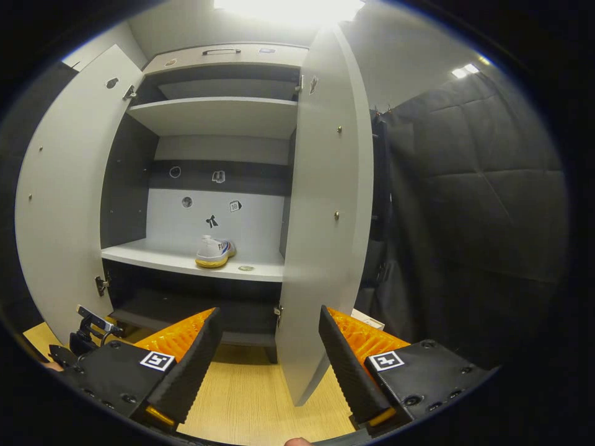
does the yellow sole at pixel (210, 264) sit further than 50 cm away from the lens -> No.
Which is at less depth: pixel (138, 339) or pixel (188, 214)? -> Pixel (138, 339).
How far does pixel (279, 218) lie from the point of view of this shot? A rough figure will do. -> 67 cm.
